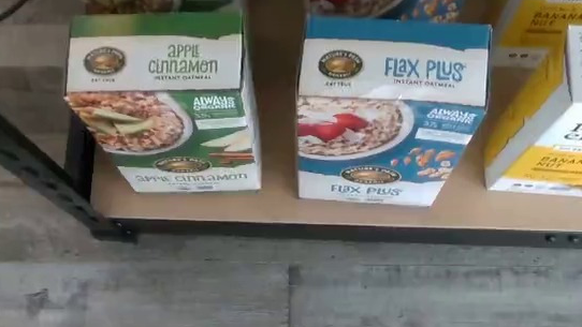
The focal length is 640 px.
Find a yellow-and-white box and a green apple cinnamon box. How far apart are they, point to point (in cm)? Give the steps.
Yellow-and-white box: pixel (535, 142), depth ≈ 48.8 cm
Green apple cinnamon box: pixel (160, 85), depth ≈ 44.4 cm
Offset across the image ≈ 27.7 cm
Depth offset = 48.8 - 44.4 = 4.4 cm
Total distance = sqrt(offset across the image^2 + depth offset^2) = sqrt(27.7^2 + 4.4^2) = 28.0 cm
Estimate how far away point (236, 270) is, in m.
0.700
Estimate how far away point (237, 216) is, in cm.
63.1
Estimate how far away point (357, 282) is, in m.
0.683
